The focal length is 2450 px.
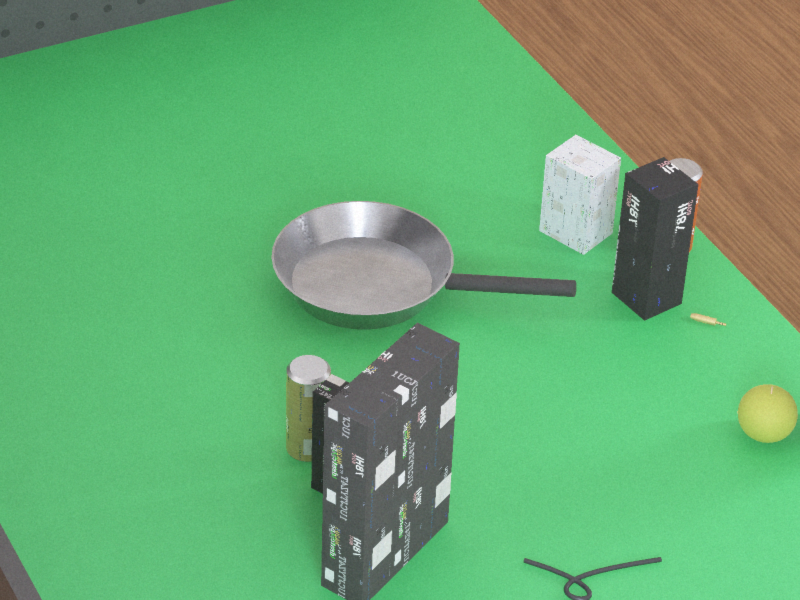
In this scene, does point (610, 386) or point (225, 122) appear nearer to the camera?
point (610, 386)

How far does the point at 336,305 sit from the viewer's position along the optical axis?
3.21 m

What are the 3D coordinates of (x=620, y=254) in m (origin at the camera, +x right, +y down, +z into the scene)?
(0.288, -0.060, 3.202)

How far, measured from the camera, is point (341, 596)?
2812 millimetres

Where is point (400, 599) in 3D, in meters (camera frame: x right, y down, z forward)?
(0.001, 0.344, 2.814)

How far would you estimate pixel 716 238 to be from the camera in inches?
177.90

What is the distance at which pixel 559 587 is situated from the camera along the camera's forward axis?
283.7 centimetres

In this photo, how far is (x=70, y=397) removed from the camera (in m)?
3.06

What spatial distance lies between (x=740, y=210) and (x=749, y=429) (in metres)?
1.62

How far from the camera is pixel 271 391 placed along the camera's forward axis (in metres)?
3.08

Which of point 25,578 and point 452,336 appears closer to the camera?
point 25,578

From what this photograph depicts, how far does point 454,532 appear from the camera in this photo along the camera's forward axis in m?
2.90

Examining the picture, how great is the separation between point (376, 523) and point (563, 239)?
71.8cm

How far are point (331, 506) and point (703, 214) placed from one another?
1.99 meters

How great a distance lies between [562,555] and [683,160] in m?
0.65

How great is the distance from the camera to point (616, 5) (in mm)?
5115

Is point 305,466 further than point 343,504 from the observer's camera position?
Yes
